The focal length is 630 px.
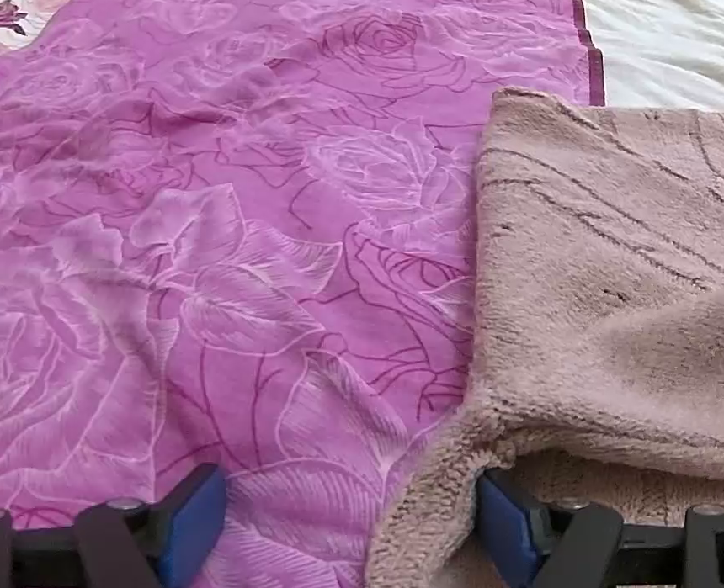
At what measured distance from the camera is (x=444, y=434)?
5.80 inches

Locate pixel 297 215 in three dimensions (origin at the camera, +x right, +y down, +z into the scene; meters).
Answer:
(-0.024, -0.029, 0.230)

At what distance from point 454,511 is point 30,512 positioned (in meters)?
0.109

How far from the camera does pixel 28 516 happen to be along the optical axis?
0.140 meters

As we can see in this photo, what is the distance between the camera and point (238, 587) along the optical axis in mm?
132

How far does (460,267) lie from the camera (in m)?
0.220

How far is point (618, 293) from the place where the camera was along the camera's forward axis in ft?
0.598

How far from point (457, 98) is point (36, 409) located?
251 millimetres

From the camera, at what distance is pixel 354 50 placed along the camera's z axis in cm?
34.6

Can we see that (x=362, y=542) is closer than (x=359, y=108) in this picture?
Yes

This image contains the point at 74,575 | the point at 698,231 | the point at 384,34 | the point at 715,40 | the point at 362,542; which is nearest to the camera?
the point at 74,575

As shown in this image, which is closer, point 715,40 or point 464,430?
point 464,430

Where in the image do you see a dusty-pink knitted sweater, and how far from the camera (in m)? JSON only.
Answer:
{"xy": [714, 331], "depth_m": 0.157}

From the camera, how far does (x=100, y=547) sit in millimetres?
81

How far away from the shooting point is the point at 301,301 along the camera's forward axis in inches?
7.72

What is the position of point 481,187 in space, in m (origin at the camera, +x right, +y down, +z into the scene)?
(0.045, -0.040, 0.230)

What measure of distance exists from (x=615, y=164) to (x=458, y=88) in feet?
0.375

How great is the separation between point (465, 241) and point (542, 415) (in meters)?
0.102
